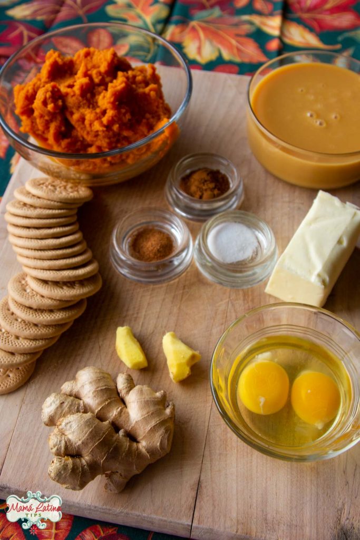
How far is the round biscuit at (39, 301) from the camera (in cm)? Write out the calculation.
Opposite edges: (13, 277), (68, 307)
Real span ≈ 4.5 cm
Span in the image = √((68 - 13)² + (307 - 277)²) = 63 px
Focal length ≈ 660 px
Distance = focal length · real span / span in the image = 660 · 4.5 / 63 = 47.1 cm
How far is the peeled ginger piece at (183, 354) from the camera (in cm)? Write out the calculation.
Opposite edges: (163, 335), (197, 362)
Real span ≈ 3.0 cm
Span in the image = √((197 - 163)² + (362 - 335)²) = 43 px
Distance = focal length · real span / span in the image = 660 · 3.0 / 43 = 46.0 cm
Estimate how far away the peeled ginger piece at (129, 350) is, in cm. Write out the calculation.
Opposite edges: (117, 327), (139, 370)
Real span ≈ 3.4 cm
Span in the image = √((139 - 117)² + (370 - 327)²) = 48 px
Distance = focal length · real span / span in the image = 660 · 3.4 / 48 = 46.8 cm
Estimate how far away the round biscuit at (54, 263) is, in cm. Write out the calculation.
Opposite edges: (19, 262), (92, 256)
Real span ≈ 5.5 cm
Span in the image = √((92 - 19)² + (262 - 256)²) = 73 px
Distance = focal length · real span / span in the image = 660 · 5.5 / 73 = 49.7 cm
